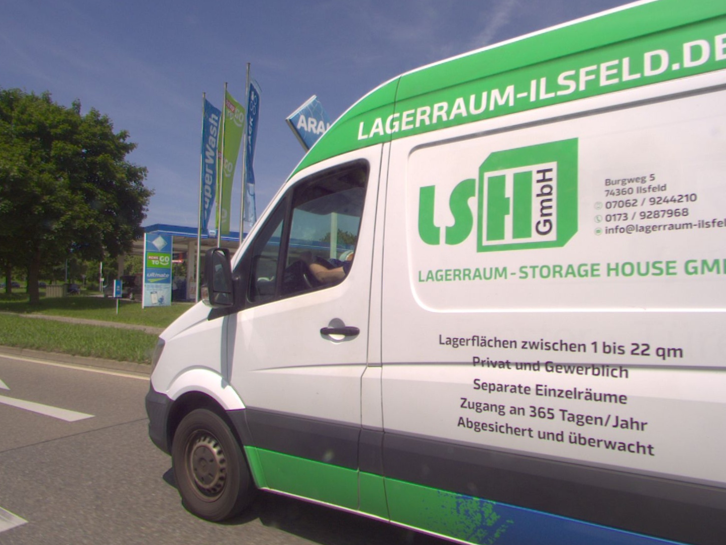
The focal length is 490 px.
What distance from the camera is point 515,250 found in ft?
6.81

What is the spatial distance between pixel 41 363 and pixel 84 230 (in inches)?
755

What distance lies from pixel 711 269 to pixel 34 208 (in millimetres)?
29016

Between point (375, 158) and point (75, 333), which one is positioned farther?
point (75, 333)

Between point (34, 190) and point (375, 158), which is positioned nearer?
point (375, 158)

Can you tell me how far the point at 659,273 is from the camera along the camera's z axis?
1.91 m

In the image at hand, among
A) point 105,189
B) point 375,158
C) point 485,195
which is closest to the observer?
point 485,195

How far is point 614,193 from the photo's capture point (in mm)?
1851

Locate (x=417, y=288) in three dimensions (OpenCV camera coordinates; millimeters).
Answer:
(265, 75, 2322)

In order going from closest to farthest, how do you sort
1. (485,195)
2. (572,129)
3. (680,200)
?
(680,200), (572,129), (485,195)

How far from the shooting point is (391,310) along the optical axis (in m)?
2.39

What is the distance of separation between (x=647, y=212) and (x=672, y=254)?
177 mm

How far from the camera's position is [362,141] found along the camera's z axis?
2.63 metres

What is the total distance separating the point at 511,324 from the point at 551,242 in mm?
369

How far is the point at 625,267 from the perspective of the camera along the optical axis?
71.3 inches

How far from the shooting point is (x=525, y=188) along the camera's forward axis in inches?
81.8

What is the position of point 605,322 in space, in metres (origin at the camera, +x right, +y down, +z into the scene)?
(0.92, 0.18, 1.81)

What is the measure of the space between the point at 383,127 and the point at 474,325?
1.11m

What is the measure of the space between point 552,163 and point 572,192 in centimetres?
15

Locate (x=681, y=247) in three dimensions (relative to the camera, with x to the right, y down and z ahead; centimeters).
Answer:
(115, -9, 170)

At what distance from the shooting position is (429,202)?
2.34 metres

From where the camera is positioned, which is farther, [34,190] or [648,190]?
[34,190]

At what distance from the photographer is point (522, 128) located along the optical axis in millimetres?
2113
